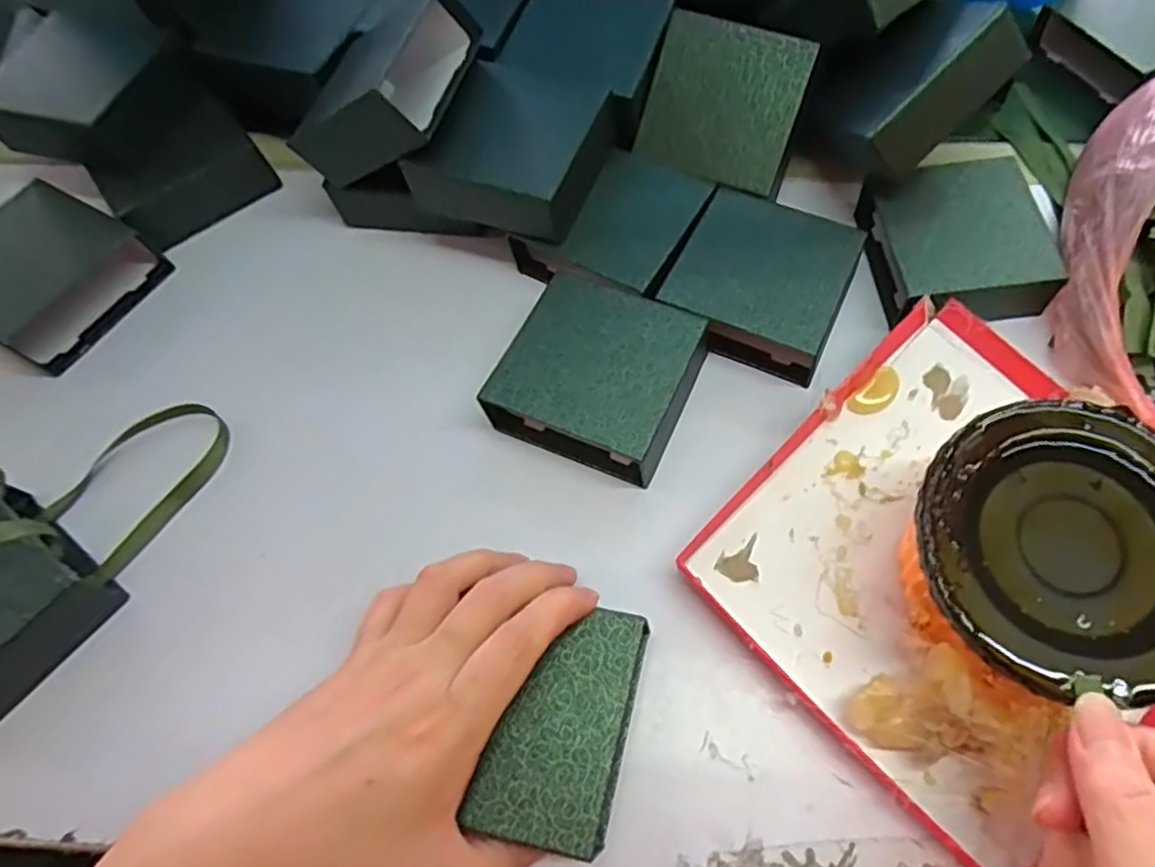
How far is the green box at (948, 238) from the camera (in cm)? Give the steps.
Edges: (857, 223), (1055, 223)
Actual size ≈ 11.6 cm
Apparent size = 1055 - 857 = 198 px
Focal length ≈ 700 px
Depth = focal length · actual size / apparent size = 700 · 11.6 / 198 = 41.0 cm
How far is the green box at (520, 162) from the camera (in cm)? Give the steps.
Edges: (400, 160), (581, 206)
Actual size ≈ 10.7 cm
Apparent size = √((581 - 400)² + (206 - 160)²) = 187 px
Depth = focal length · actual size / apparent size = 700 · 10.7 / 187 = 40.1 cm
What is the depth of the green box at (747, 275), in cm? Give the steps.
Edges: (681, 250), (837, 315)
Actual size ≈ 9.8 cm
Apparent size = √((837 - 681)² + (315 - 250)²) = 169 px
Depth = focal length · actual size / apparent size = 700 · 9.8 / 169 = 40.6 cm
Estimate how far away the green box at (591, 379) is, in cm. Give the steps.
Edges: (512, 338), (683, 407)
Actual size ≈ 9.9 cm
Apparent size = √((683 - 512)² + (407 - 338)²) = 184 px
Depth = focal length · actual size / apparent size = 700 · 9.9 / 184 = 37.7 cm
